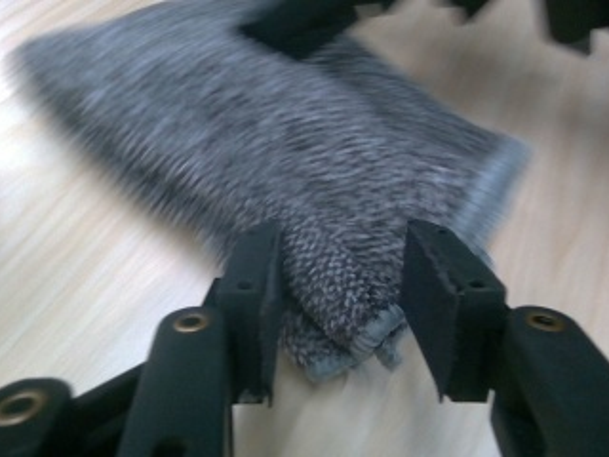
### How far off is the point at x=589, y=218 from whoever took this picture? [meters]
0.164 meters

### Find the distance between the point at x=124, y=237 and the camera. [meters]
0.127 meters

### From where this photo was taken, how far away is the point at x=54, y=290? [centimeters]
11.6 centimeters

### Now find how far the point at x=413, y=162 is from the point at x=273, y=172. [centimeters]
4.3 centimeters

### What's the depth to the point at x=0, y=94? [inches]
5.8 inches

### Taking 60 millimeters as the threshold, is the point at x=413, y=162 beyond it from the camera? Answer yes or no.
yes

